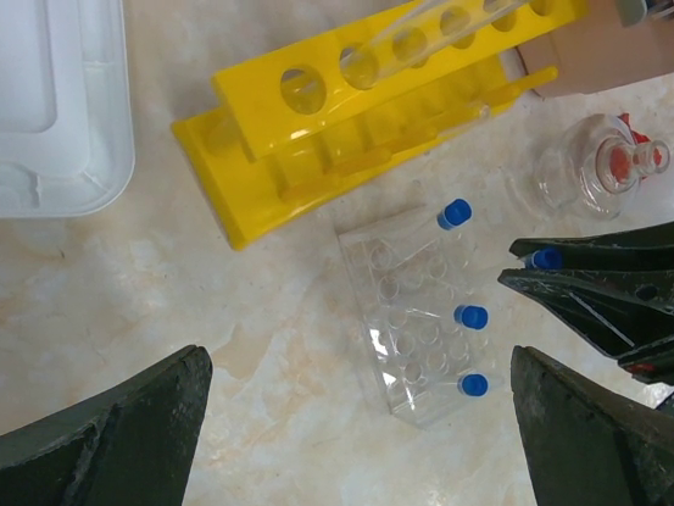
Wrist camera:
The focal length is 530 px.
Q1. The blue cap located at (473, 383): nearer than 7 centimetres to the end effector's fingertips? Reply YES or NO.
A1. NO.

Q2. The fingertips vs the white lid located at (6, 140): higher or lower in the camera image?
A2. The fingertips are lower in the camera image.

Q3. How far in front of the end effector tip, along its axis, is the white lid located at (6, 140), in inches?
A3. About 5.3 inches along the axis.

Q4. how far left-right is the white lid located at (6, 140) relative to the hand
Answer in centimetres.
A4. About 17.0 centimetres left, I think.

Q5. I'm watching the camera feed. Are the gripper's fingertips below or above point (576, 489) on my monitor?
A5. The gripper's fingertips appear above point (576, 489) in the image.

